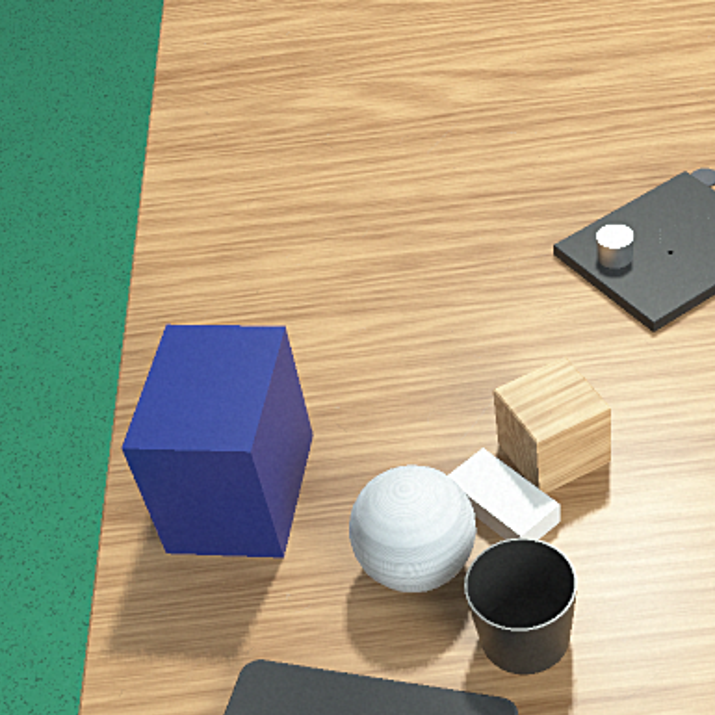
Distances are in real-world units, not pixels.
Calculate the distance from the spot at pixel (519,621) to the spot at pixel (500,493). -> 7.7 cm.
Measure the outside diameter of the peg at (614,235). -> 2.3 cm.
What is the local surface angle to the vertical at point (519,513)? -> 90 degrees.
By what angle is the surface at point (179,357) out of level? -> 0 degrees.
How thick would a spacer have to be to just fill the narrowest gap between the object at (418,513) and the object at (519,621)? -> 1.4 cm.
